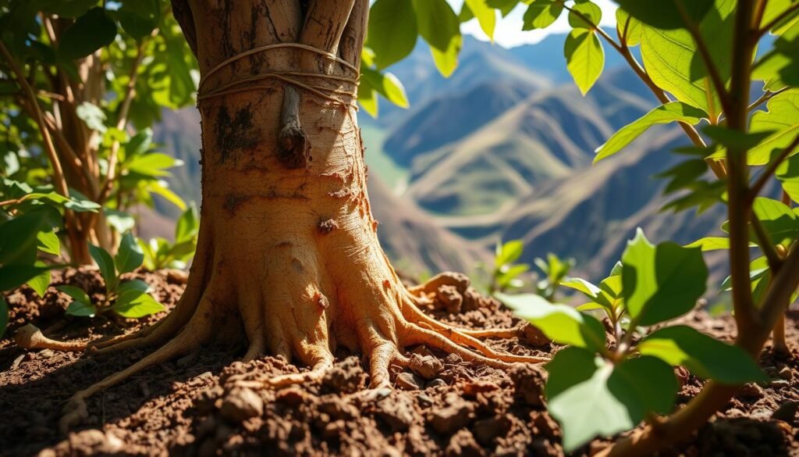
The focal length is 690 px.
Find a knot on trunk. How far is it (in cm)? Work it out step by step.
Position in the image: (292, 133)
Edge pixels: (289, 85), (295, 167)
Apparent size = √((295 - 289)² + (167 - 85)²) = 82 px
Physical size ≈ 8.6 cm
Distance = focal length × physical size / apparent size = 690 × 8.6 / 82 = 72.4 cm
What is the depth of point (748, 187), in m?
0.541
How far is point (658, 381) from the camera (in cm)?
51.0
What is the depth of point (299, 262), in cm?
74.1
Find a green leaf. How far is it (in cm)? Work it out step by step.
Position in the image: (701, 355)
Edge pixels: (645, 337), (767, 376)
Apparent size = √((767 - 645)² + (376 - 337)²) = 128 px
Physical size ≈ 9.4 cm
Distance = focal length × physical size / apparent size = 690 × 9.4 / 128 = 50.7 cm
